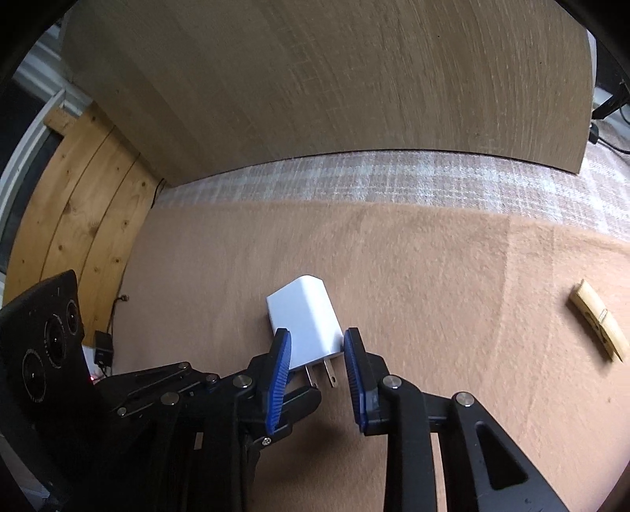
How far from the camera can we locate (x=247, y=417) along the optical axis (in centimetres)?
6.2

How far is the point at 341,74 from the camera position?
0.441ft

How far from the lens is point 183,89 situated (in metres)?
0.175

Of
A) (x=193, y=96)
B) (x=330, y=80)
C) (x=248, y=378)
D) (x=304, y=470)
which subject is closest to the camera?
(x=248, y=378)

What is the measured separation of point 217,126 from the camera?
21.8cm

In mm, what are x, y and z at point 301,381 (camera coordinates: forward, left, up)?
(133, 9, -64)

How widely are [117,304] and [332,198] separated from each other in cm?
39.9

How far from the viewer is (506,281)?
100mm

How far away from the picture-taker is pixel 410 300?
4.82 inches

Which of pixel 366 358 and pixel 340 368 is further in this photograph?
pixel 340 368

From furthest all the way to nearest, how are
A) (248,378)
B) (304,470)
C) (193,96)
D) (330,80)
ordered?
1. (193,96)
2. (330,80)
3. (304,470)
4. (248,378)

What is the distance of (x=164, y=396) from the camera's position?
6.3 centimetres

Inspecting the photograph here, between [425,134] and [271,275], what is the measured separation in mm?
161

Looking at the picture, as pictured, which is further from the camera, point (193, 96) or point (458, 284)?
point (193, 96)

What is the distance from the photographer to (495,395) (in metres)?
0.084

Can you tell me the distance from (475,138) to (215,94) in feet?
0.781

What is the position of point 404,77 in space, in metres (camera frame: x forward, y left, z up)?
(0.119, -0.061, 0.136)

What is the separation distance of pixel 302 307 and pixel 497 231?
119 mm

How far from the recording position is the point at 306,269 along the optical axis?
0.522ft

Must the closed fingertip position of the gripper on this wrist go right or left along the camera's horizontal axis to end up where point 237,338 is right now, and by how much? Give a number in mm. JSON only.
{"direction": "left", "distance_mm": 58}

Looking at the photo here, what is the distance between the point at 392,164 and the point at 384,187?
2.3 cm

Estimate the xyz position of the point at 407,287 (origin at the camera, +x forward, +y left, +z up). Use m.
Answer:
(0.126, -0.049, -0.008)

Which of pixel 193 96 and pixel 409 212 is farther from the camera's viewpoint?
pixel 193 96

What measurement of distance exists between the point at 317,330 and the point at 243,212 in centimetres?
14.5

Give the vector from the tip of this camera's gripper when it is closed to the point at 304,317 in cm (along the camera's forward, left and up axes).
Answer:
(-0.9, 0.7, 1.4)

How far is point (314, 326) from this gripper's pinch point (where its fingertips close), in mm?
17

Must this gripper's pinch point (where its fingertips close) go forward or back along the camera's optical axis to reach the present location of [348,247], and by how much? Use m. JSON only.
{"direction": "forward", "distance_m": 0.022}
